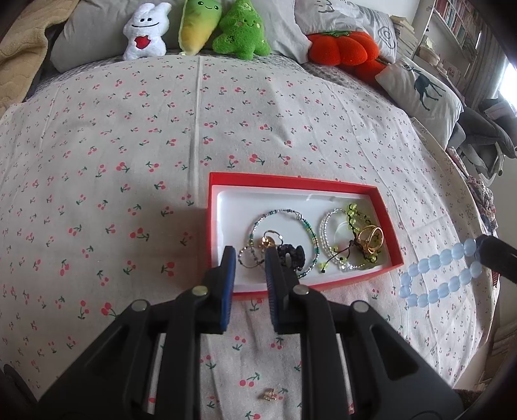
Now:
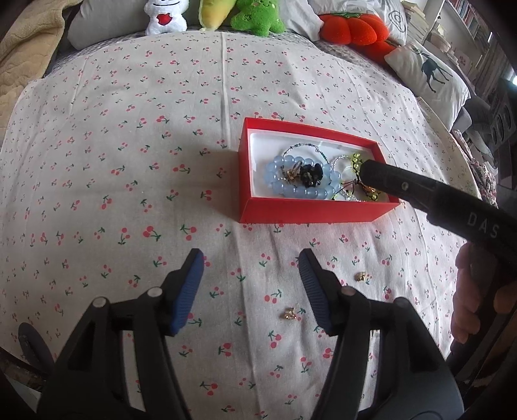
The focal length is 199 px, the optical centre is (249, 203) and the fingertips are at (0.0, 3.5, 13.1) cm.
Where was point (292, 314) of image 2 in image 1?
[273, 395]
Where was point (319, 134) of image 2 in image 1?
[305, 185]
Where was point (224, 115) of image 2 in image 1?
[192, 161]
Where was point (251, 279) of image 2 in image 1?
[223, 365]
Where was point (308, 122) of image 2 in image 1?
[294, 165]
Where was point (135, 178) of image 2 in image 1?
[91, 243]
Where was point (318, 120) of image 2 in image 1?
[306, 160]
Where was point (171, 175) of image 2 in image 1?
[127, 242]
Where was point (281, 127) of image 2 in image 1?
[257, 181]
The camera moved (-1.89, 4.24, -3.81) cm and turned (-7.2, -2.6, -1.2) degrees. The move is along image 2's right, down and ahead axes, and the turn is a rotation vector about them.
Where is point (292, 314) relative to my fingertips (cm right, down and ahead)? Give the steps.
Same point in image 1: (273, 395)
Lens distortion: too large to triangulate
Depth by eye ≈ 16.4 cm
Right of the camera ≈ 4.1 cm
Down from the camera ≈ 10.6 cm
Offset = (right, down, depth) - fingertips = (4.1, 10.6, 16.4) - (0.0, 3.5, 13.1) = (4.1, 7.1, 3.3) cm
Is that point where the fingertips would close? no
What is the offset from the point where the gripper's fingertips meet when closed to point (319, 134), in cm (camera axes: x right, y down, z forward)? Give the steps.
Same point in image 1: (305, 185)
Lens distortion: too large to triangulate
Depth by eye ≈ 21.0 cm
Right of the camera ≈ 8.0 cm
Down from the camera ≈ -7.9 cm
Offset = (right, down, depth) - fingertips = (8.0, -7.9, 21.0) - (0.0, 3.5, 13.1) = (8.0, -11.4, 7.9) cm
Is that point where the fingertips would close? no
